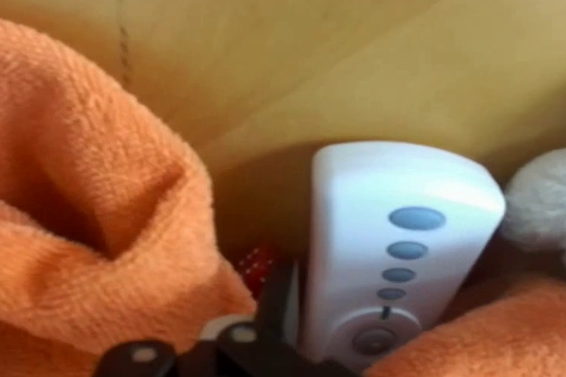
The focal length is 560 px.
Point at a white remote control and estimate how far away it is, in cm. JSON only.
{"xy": [410, 203], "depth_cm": 16.1}
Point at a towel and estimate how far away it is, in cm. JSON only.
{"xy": [35, 256], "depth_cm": 13.6}
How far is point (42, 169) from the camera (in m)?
0.16
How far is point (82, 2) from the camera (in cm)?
14.3
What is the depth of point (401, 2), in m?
0.15
